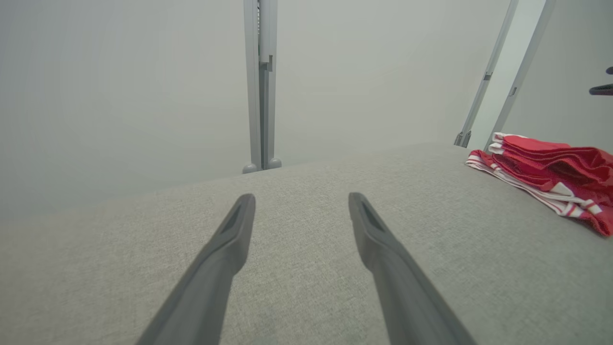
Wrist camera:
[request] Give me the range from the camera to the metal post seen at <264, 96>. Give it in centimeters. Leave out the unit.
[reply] 57.5
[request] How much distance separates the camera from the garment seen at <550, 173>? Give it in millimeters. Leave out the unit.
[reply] 303
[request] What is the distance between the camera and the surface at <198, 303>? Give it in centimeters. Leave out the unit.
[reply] 5.5
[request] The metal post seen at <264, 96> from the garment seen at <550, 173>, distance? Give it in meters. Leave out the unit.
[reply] 0.547
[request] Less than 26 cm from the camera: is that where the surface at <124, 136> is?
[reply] No.
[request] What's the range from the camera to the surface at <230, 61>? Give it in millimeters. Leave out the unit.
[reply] 490
